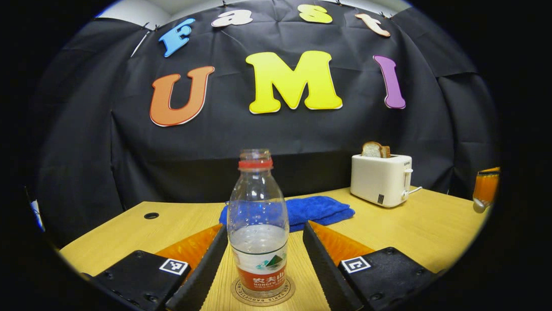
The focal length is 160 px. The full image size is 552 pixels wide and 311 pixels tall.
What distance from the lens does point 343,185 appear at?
0.528 m

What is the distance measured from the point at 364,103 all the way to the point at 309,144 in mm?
279

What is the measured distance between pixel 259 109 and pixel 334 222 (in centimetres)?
39.6

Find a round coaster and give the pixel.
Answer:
(263,301)

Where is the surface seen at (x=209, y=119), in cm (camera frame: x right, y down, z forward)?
(-20.5, -12.9, 45.7)

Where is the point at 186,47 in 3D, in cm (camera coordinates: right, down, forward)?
(-37.4, -53.2, 45.9)

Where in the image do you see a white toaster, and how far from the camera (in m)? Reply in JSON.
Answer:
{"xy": [382, 178], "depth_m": 0.340}

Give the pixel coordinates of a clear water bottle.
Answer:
(258, 236)

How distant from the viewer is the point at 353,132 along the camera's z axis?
0.493 m

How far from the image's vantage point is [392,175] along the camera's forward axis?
313 mm

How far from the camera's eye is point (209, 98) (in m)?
0.460

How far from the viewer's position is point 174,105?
452 mm

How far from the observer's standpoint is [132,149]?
426 mm

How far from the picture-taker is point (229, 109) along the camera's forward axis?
46.4cm

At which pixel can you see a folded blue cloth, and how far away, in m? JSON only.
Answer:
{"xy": [319, 209], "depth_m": 0.335}

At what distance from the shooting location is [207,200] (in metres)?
0.476

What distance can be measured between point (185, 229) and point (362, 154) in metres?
0.543

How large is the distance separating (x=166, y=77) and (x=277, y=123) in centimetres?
48.0
